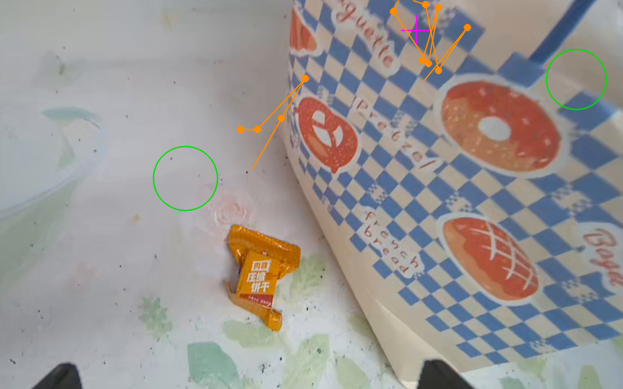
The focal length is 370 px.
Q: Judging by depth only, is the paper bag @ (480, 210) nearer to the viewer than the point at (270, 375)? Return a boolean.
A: True
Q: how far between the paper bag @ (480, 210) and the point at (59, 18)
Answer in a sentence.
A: The paper bag @ (480, 210) and the point at (59, 18) sit about 18.2 inches from each other.
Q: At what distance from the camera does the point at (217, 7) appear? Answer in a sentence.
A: The camera is separated from the point at (217, 7) by 19.4 inches.
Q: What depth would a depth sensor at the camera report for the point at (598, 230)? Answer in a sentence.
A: The point at (598, 230) appears at a camera distance of 6.6 inches.
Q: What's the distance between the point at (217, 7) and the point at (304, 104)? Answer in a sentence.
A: Taking depth into account, the point at (217, 7) and the point at (304, 104) are 13.0 inches apart.
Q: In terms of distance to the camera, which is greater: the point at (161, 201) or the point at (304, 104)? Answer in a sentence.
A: In this photo, of the point at (161, 201) and the point at (304, 104), the more distant one is the point at (161, 201).
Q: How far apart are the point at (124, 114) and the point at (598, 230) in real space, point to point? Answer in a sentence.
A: From the point at (124, 114) to the point at (598, 230) it is 14.7 inches.
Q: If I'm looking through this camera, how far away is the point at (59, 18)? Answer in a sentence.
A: By my estimate, the point at (59, 18) is 15.0 inches from the camera.
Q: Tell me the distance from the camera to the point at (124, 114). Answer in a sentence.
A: The point at (124, 114) lies at roughly 14.1 inches from the camera.
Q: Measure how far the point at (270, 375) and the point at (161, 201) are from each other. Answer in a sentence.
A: The distance of the point at (270, 375) from the point at (161, 201) is about 6.7 inches.
